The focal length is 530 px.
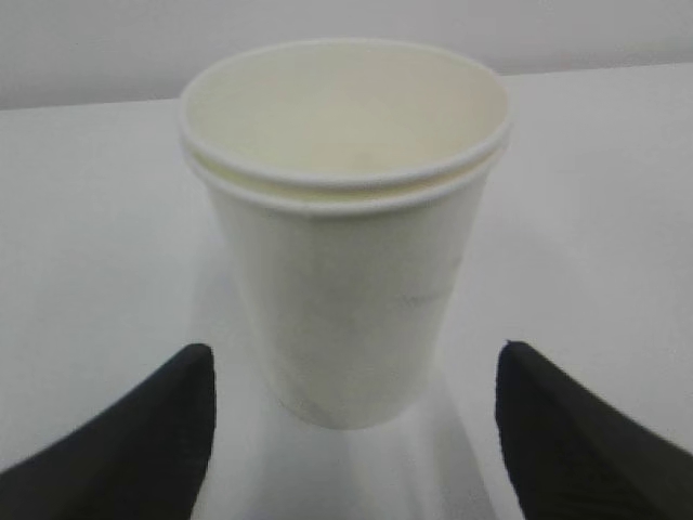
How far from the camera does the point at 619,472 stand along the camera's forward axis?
6.9 centimetres

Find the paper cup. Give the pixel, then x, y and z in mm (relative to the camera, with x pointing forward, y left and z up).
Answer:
[341,249], at (105, 1, -1)

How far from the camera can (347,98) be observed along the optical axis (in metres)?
0.140

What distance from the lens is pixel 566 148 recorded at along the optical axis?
277mm

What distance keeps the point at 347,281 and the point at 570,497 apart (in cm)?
5.4

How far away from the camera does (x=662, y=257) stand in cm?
20.7

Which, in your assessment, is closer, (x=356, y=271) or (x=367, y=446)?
(x=356, y=271)

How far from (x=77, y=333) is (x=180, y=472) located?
10.6cm

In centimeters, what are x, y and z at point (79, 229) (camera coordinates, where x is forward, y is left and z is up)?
(22.5, 11.2, 0.6)

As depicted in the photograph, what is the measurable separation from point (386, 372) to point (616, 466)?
0.072 m

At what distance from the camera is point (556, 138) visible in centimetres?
28.7

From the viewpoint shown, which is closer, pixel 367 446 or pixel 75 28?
pixel 367 446

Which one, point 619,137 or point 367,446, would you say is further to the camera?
point 619,137

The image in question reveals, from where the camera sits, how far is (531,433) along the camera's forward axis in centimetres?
9.6

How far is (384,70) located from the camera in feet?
0.463

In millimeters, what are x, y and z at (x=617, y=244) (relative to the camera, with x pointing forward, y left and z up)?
(214, -108, -1)

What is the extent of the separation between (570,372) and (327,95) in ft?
0.361

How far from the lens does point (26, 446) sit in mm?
146
